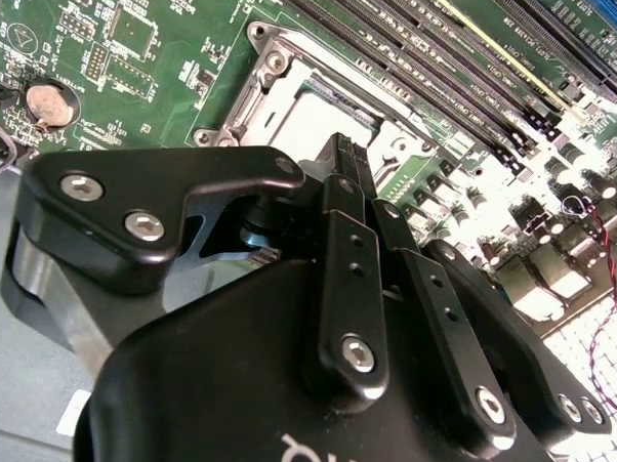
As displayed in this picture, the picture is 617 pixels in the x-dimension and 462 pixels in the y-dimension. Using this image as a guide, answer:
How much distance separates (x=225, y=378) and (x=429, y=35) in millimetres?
165

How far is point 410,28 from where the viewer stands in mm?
169

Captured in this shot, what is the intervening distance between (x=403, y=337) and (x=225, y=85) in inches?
5.75

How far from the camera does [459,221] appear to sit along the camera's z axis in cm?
22.0

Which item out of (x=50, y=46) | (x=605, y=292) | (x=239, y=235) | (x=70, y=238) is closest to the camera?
(x=70, y=238)

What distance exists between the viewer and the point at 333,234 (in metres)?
0.096

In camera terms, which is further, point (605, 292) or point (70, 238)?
point (605, 292)

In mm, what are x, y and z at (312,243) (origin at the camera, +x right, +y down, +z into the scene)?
(1, 3, 110)

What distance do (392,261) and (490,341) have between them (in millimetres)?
34

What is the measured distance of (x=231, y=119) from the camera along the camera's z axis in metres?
0.191

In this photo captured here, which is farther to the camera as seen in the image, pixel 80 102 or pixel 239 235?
pixel 80 102

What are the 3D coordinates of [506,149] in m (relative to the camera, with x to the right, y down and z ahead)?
(0.096, -0.040, 0.196)

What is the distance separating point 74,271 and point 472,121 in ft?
0.594

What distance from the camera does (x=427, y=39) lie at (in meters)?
0.172

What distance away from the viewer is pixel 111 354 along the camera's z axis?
6.1 centimetres

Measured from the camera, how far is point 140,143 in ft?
0.673

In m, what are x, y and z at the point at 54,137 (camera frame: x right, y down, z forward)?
(-0.127, -0.047, 0.204)

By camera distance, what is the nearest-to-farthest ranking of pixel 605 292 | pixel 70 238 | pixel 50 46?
pixel 70 238, pixel 50 46, pixel 605 292

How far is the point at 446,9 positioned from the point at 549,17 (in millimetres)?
40

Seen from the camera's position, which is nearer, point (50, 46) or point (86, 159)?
point (86, 159)

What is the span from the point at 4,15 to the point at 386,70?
0.542 ft

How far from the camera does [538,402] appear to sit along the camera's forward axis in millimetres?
89

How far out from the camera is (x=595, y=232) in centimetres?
21.5
